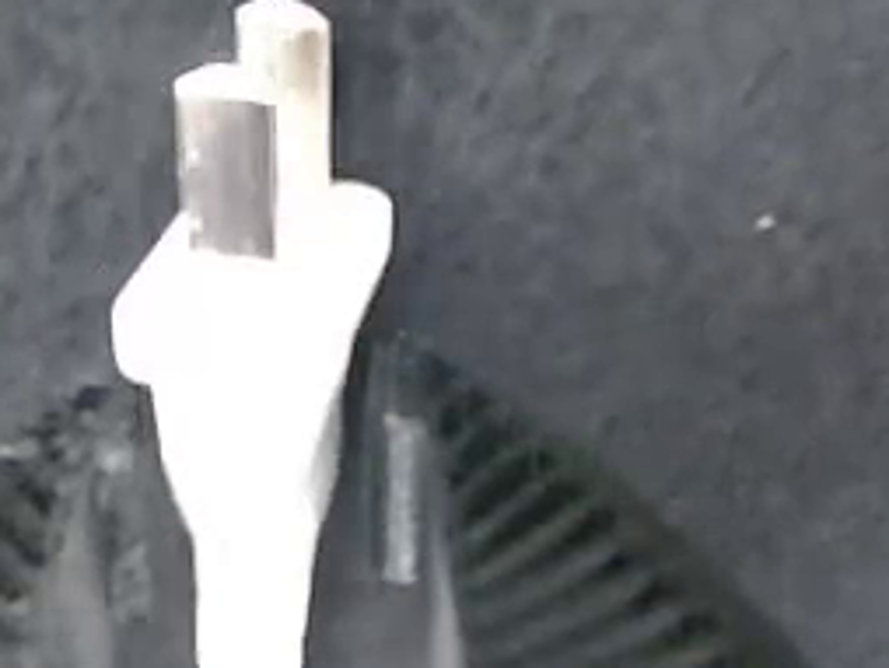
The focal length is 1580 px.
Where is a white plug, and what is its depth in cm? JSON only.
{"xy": [257, 253], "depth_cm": 11.0}
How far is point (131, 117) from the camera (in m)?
0.113
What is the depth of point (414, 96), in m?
0.113
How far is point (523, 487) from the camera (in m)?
0.106
